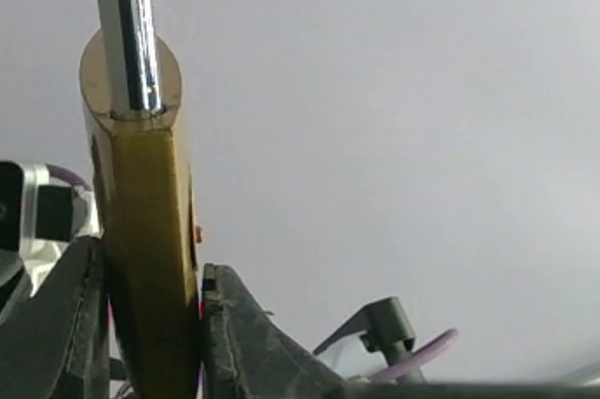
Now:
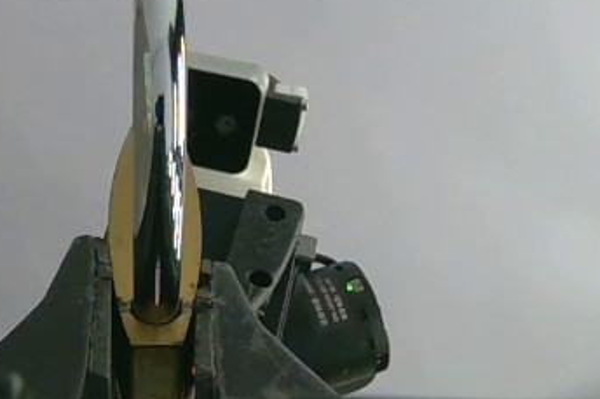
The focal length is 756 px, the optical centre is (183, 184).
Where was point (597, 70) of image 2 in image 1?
[594, 15]
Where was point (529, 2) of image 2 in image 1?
out of view
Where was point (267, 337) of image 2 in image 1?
on the gripper
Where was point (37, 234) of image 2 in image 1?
hidden
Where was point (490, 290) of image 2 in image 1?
[489, 247]
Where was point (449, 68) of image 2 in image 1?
[438, 17]
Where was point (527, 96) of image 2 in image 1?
[521, 44]
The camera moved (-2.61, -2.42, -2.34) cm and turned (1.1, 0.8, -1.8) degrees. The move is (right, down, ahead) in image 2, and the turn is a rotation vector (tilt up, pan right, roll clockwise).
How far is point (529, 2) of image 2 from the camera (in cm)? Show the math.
Match in image 1: out of view, so can't triangulate
Estimated depth ≈ 77.7 cm
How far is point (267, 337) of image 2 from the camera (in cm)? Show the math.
Match in image 1: it moves with the camera, so can't triangulate
Estimated depth ≈ 10.1 cm
